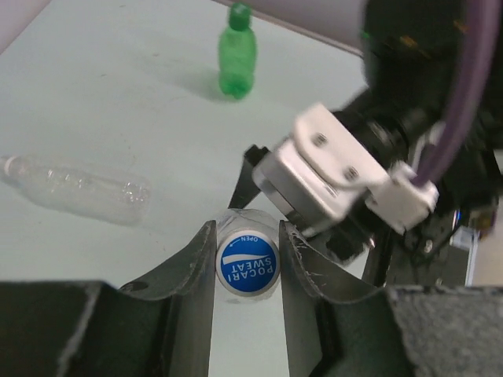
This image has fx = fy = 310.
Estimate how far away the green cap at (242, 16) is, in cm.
40.9
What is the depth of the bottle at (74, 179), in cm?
48.4
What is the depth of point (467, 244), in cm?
48.2
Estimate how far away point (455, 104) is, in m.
0.10
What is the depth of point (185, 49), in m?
0.56
